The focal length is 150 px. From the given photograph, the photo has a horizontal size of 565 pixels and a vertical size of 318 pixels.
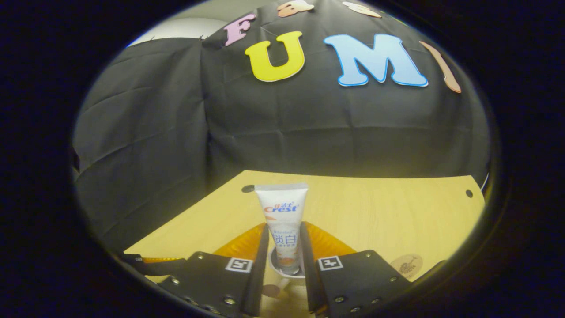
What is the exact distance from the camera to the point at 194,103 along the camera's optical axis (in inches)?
25.81

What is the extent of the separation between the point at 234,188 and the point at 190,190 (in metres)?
0.45

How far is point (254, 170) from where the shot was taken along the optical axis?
0.71 meters

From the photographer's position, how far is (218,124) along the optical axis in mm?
733

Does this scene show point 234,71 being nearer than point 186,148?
Yes

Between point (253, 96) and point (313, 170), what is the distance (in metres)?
0.46

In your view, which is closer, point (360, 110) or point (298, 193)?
point (298, 193)

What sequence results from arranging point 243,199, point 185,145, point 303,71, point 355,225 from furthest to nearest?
point 185,145 → point 303,71 → point 243,199 → point 355,225

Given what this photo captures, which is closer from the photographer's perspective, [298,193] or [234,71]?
[298,193]

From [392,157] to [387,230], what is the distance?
1.016 ft

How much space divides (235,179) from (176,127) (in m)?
0.50

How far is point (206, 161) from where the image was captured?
30.51 inches

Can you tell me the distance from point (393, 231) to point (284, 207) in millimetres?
261

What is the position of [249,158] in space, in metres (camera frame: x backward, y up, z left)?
(-0.701, 0.027, 0.171)

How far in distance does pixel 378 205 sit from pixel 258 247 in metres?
0.32

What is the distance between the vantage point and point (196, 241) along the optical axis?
0.747ft

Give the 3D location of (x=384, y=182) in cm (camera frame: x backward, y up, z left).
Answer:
(-36.1, -6.8, -31.6)

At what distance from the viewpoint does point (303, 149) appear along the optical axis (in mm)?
555

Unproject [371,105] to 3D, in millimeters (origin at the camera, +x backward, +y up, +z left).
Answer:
(-369, 215, -290)

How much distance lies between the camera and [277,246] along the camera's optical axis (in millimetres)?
127

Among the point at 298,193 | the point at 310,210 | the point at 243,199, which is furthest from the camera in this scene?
the point at 243,199

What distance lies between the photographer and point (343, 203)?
1.048 feet

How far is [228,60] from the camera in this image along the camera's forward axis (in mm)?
556
